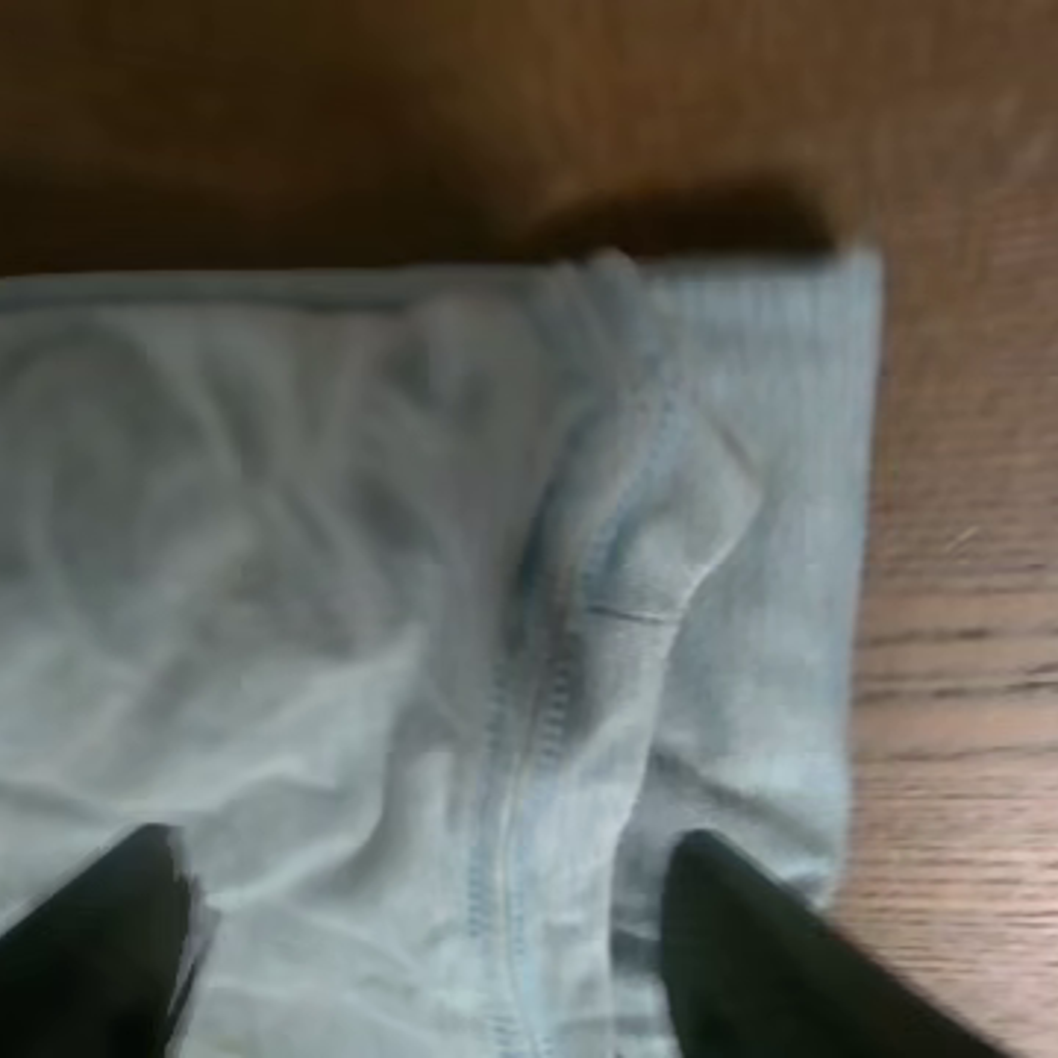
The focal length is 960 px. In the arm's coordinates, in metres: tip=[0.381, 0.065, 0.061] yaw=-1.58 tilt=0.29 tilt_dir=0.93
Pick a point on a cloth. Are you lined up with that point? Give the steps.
Cloth: pixel (333, 571)
Spot straight below the gripper: (487, 706)
Error right in the image ≈ -0.022 m
Error up in the image ≈ 0.018 m
Image right, in the arm's axes = (cos(yaw), sin(yaw)) = (cos(-1.58), sin(-1.58)) = (-0.009, -1.000)
Image up, in the arm's axes = (-sin(yaw), cos(yaw)) = (1.000, -0.009)
Move = error right × image right + error up × image up = -0.022 × (-0.009, -1.000) + 0.018 × (1.000, -0.009) = (0.018, 0.022) m
Goal = tip + move = (0.381, 0.065) + (0.018, 0.022) = (0.399, 0.087) m
Distance to move = √(0.018² + 0.022²) = 0.028 m
Lined up (within 0.02 m)? 0.028 ≥ 0.02, so no
